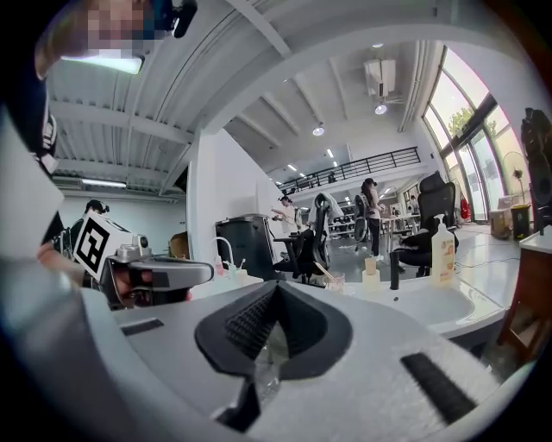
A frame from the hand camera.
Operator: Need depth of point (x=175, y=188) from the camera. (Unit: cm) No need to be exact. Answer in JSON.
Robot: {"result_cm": 321}
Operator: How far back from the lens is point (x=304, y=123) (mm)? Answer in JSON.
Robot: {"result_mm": 5632}
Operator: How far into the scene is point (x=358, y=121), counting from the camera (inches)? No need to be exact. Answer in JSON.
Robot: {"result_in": 186}
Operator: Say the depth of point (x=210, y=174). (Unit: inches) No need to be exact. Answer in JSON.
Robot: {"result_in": 61}
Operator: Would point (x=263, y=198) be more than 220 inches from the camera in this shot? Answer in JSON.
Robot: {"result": false}
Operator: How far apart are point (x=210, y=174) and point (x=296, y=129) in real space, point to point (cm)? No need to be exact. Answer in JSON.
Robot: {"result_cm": 616}
